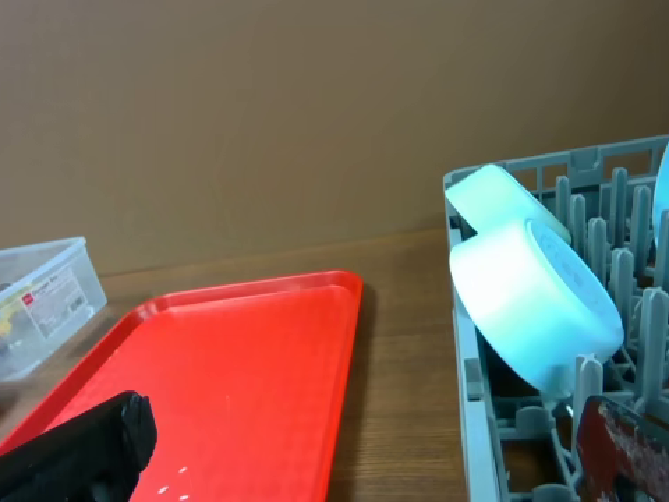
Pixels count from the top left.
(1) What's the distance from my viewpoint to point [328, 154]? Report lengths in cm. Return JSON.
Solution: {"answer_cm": 59.6}
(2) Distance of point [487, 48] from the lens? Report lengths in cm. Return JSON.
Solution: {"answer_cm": 50.7}
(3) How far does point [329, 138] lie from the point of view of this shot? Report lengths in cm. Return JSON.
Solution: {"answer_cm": 58.8}
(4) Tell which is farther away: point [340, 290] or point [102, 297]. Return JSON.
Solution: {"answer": "point [102, 297]"}
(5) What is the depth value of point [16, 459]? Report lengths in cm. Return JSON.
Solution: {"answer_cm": 6.7}
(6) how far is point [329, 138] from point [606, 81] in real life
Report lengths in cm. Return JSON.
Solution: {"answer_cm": 33.6}
